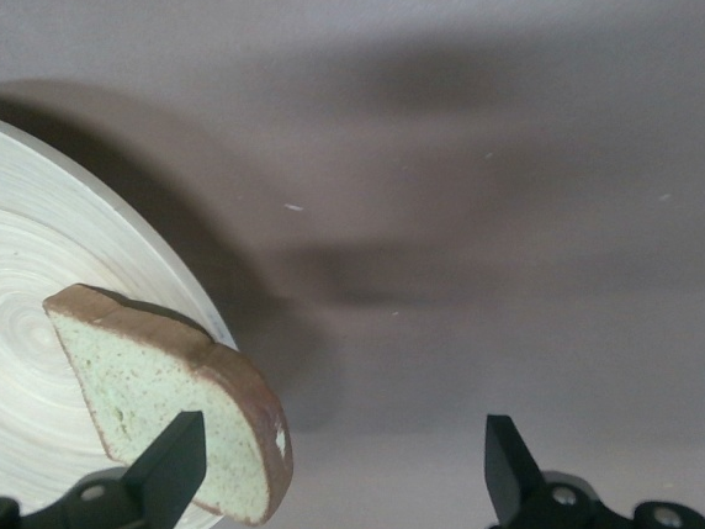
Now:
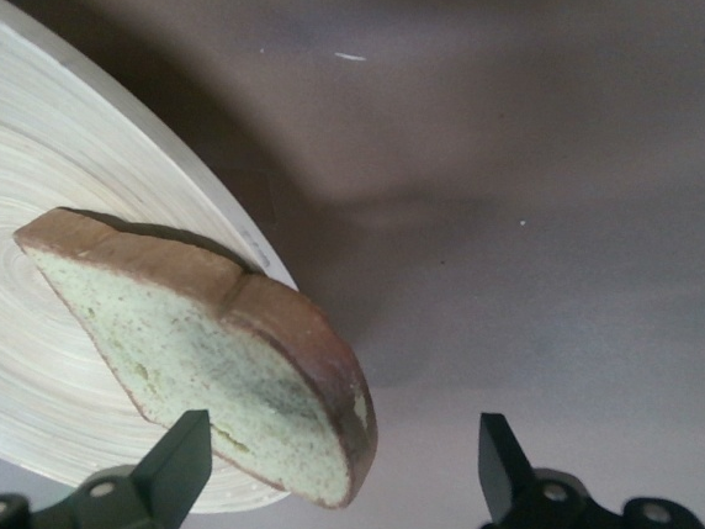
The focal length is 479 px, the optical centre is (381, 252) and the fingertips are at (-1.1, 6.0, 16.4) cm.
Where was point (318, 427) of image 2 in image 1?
[250, 453]
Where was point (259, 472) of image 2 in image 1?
[201, 499]
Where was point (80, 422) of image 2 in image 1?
[36, 461]
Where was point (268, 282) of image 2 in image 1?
[227, 349]
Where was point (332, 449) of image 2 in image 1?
[258, 470]
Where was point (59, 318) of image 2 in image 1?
[43, 367]
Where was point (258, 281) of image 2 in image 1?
[221, 348]
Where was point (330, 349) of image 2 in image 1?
[264, 397]
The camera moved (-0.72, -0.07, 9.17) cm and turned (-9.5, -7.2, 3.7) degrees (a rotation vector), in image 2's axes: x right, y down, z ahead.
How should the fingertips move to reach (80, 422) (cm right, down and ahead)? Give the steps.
In image 1: (36, 461)
Lens distortion: small
Without the rotation = (36, 461) rotated by (9.5, 7.2, -3.7) degrees = (146, 378)
Disparity in x = 146 - 80 = 66 px
Pixels from centre = 146 - 381 = -235 px
Depth = (focal length × move right - pixels from centre × move ahead) / disparity = (479 × (-0.72) - (-235) × 9.17) / 66 = (-344.88 - (-2154.95)) / 66 = 1810.07 / 66 = 27.4 cm
Right of the camera ≈ -17.5 cm
Down from the camera ≈ 9.8 cm
From the fingertips = (right, down, depth) - fingertips = (-17.5, 9.8, 27.4) - (-1.1, 6.0, 16.4) = (-16.4, 3.8, 11.0) cm
Would closing now pinch that exact spot? no
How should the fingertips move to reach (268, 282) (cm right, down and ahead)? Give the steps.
In image 1: (227, 349)
Lens distortion: small
Without the rotation = (227, 349) rotated by (9.5, 7.2, -3.7) degrees = (297, 274)
Disparity in x = 297 - 268 = 29 px
Pixels from centre = 297 - 381 = -84 px
Depth = (focal length × move right - pixels from centre × move ahead) / disparity = (479 × (-0.72) - (-84) × 9.17) / 29 = (-344.88 - (-770.28)) / 29 = 425.4 / 29 = 14.7 cm
Right of the camera = (x - centre x) × depth / focal length = (268 - 381) × 14.7 / 479 = -3.5 cm
Down from the camera = (y - centre y) × depth / focal length = (282 - 252) × 14.7 / 479 = 0.9 cm
From the fingertips = (right, down, depth) - fingertips = (-3.5, 0.9, 14.7) - (-1.1, 6.0, 16.4) = (-2.4, -5.1, -1.7) cm
Would closing now pinch that exact spot? no
